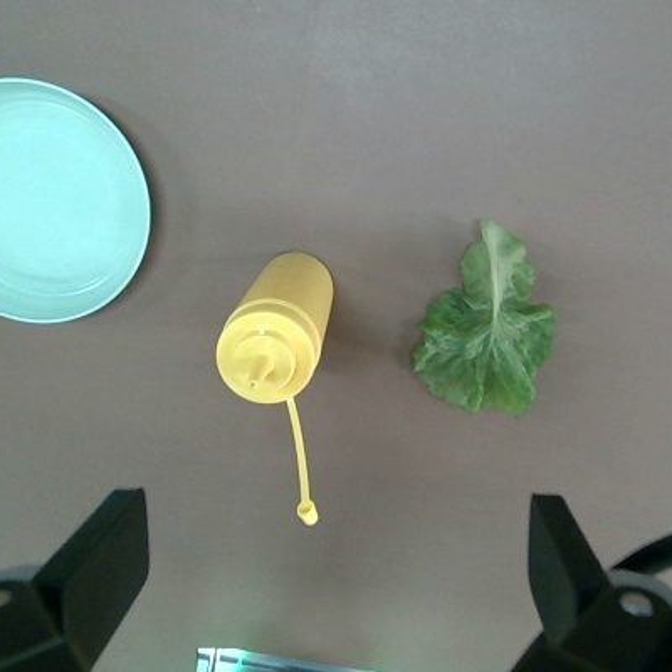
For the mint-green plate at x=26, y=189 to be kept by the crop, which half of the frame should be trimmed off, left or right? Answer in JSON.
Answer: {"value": "right"}
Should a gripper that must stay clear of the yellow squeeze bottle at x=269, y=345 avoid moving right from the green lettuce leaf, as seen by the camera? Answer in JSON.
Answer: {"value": "no"}
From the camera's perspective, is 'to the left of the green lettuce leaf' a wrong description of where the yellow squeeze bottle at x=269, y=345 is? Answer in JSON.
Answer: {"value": "no"}
